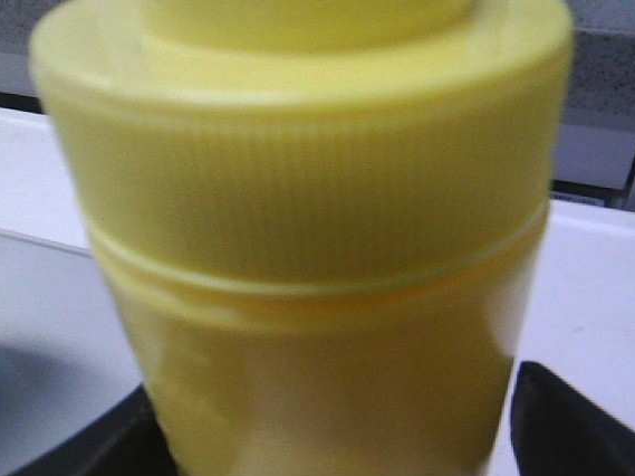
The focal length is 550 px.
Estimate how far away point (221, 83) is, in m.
0.070
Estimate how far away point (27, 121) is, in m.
0.432
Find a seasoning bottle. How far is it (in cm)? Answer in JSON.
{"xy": [321, 224], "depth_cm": 6.6}
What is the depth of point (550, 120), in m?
0.091
